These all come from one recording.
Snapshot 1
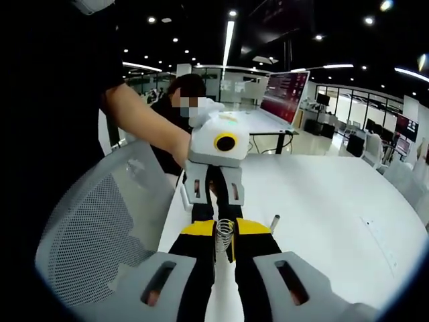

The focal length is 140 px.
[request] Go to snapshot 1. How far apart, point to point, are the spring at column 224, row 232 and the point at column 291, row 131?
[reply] The straight-line distance between the spring at column 224, row 232 and the point at column 291, row 131 is 0.48 m.
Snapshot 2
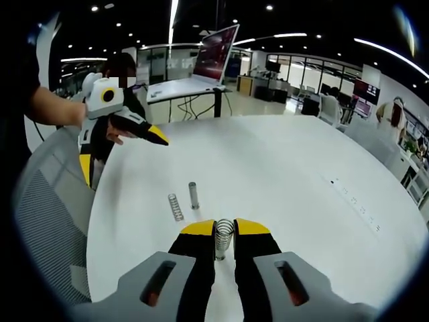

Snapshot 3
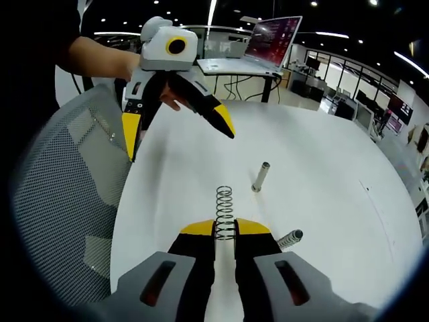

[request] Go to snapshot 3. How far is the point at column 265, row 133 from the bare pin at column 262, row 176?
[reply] In the real scene, the point at column 265, row 133 and the bare pin at column 262, row 176 are separated by 0.20 m, point to point.
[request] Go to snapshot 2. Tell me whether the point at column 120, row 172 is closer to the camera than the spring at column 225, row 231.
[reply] No
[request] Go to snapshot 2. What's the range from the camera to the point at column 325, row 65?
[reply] Judging by eye, the point at column 325, row 65 is 3.50 m from the camera.
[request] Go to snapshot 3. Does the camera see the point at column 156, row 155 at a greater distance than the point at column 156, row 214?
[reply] Yes
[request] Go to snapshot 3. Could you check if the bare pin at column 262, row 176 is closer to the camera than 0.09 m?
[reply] No
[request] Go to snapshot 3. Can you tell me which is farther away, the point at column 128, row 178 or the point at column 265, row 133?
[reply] Of the point at column 128, row 178 and the point at column 265, row 133, the one farther from the camera is the point at column 265, row 133.
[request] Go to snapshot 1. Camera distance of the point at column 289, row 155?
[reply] The point at column 289, row 155 lies at roughly 0.66 m from the camera.
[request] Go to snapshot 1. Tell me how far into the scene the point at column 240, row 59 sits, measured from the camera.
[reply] The point at column 240, row 59 has a depth from the camera of 4.47 m.
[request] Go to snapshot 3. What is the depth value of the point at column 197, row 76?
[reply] The distance from the camera to the point at column 197, row 76 is 0.19 m.
